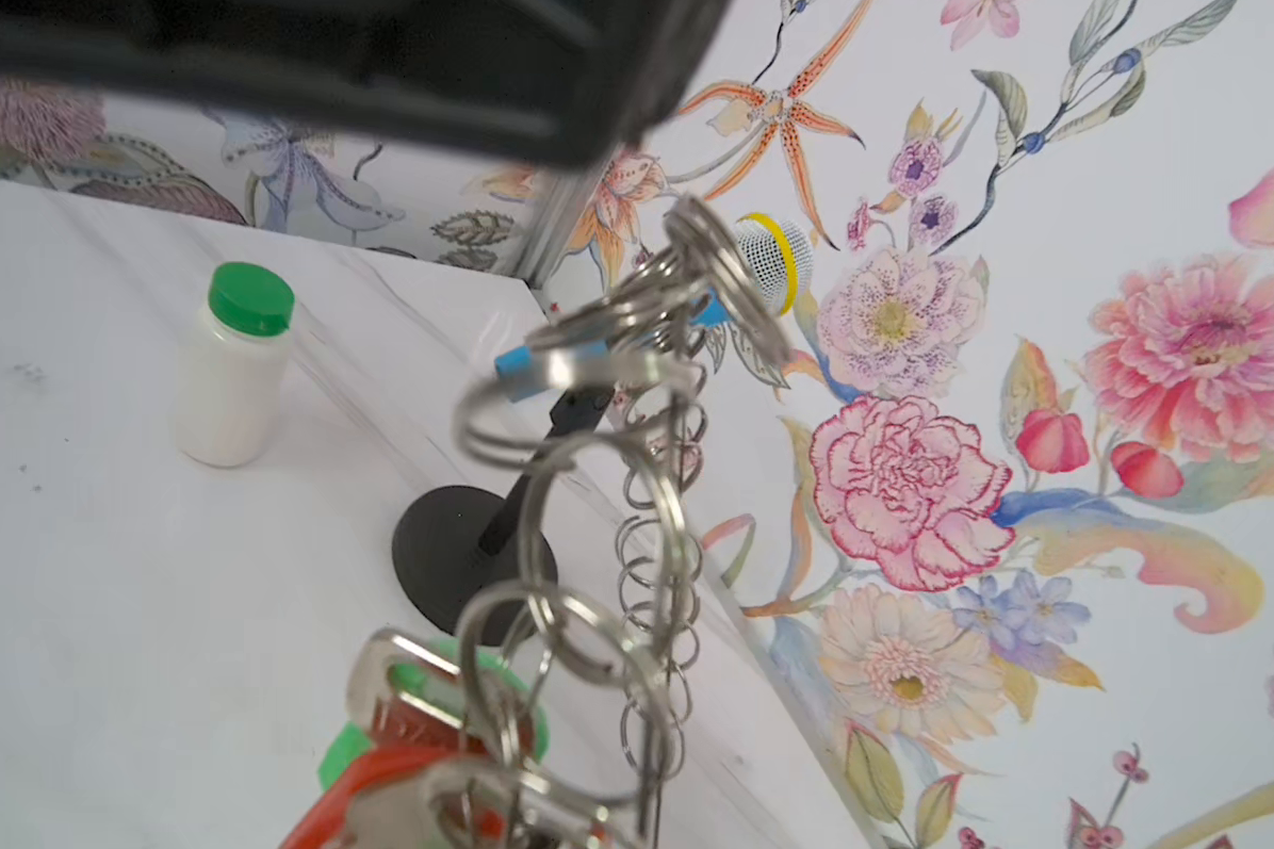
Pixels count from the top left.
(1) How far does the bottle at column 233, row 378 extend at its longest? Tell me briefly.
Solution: 4.5 in, roughly.
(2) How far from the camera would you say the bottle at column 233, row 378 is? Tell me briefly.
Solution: Roughly 15.3 in.
